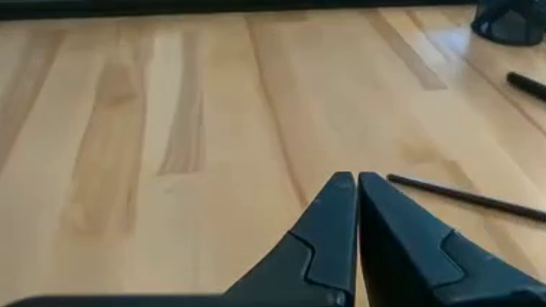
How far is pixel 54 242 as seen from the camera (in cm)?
27.5

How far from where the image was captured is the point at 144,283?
0.833 feet

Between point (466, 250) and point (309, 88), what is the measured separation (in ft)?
1.141

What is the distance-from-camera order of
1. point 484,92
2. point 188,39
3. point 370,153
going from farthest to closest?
point 188,39
point 484,92
point 370,153

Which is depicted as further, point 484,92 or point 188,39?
point 188,39

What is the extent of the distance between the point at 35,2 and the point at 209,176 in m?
0.331

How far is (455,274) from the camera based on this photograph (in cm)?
6.1

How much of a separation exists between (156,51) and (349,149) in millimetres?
227

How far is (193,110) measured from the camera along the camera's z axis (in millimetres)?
380

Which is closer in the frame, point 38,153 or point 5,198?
point 5,198

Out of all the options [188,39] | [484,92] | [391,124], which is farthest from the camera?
[188,39]

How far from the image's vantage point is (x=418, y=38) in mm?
494

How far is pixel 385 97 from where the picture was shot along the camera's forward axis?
398 millimetres

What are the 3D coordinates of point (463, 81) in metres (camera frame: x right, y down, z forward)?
(0.178, -0.067, 0.420)

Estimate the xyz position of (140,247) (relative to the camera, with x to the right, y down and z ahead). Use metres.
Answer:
(-0.072, 0.051, 0.273)

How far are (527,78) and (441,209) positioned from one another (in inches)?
7.89

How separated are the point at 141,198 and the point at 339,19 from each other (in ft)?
1.089

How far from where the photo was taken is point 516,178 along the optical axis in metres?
0.315

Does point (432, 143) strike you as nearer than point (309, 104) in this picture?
Yes

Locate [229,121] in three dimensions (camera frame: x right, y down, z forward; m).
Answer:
(-0.032, -0.025, 0.368)

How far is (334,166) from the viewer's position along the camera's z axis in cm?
32.7

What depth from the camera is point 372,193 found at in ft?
0.298

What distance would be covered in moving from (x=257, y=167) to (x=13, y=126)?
18.4 centimetres
